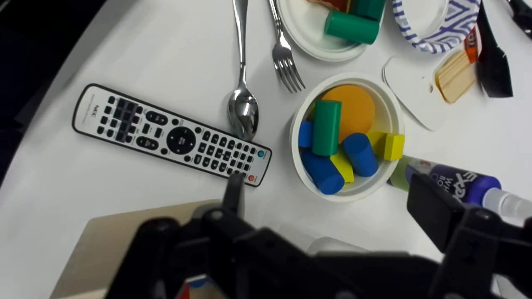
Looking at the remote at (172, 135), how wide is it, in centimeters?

5.0 cm

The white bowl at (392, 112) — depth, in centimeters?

37.6 cm

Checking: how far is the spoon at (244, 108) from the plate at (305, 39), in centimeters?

11.5 cm

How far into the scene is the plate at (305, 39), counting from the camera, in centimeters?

36.7 cm

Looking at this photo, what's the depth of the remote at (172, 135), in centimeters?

32.5 cm

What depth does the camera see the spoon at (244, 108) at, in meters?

0.343 m

